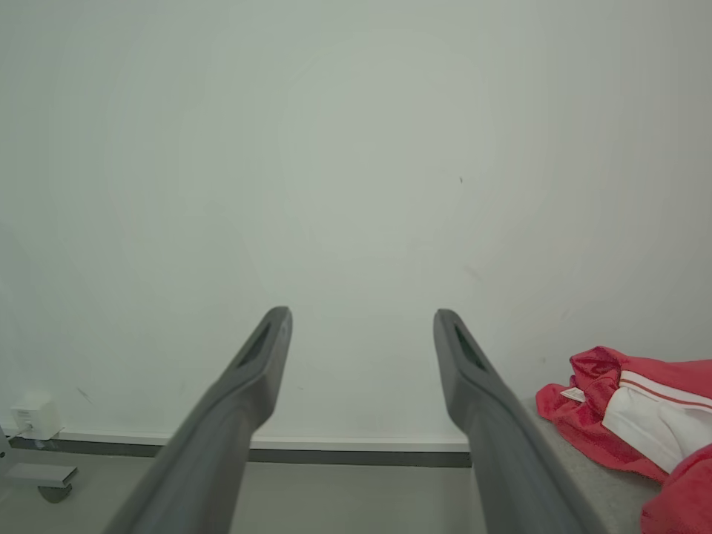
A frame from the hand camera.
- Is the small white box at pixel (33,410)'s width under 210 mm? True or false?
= True.
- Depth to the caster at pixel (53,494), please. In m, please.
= 0.753
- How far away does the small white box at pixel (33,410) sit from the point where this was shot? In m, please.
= 0.825
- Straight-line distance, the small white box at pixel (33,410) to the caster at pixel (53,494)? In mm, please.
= 206
